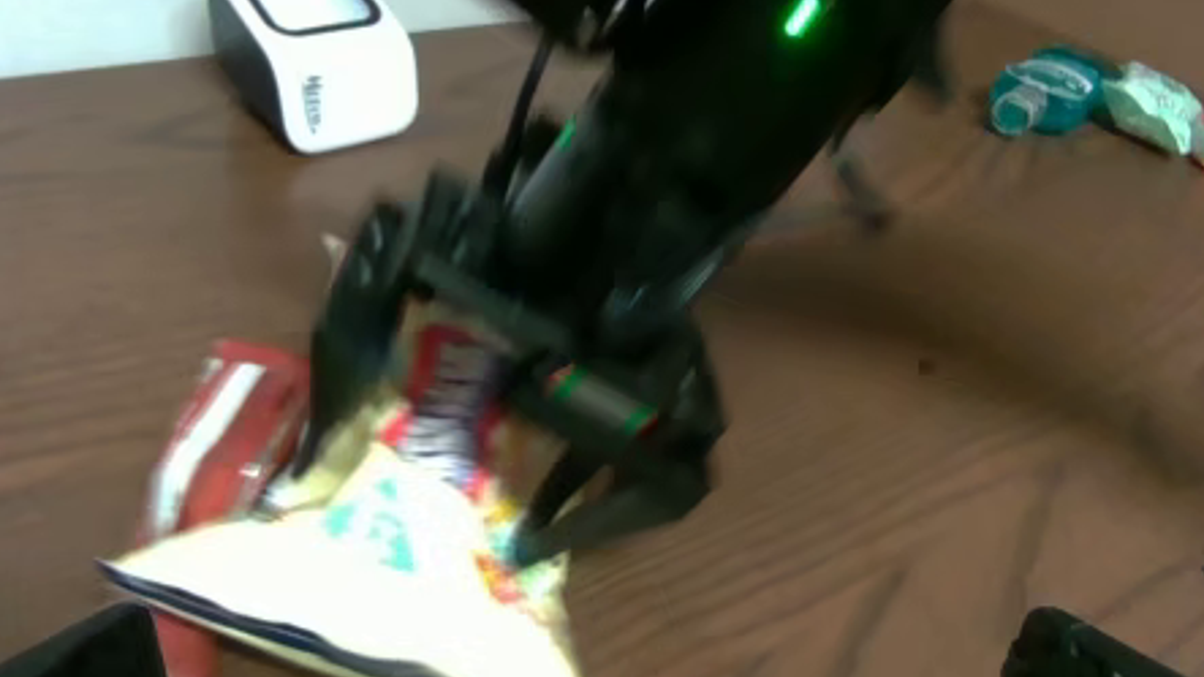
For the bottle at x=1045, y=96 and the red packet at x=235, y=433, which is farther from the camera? The bottle
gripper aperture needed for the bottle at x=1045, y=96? Roughly 0.083 meters
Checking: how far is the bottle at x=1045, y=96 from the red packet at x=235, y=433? Roughly 0.657 meters
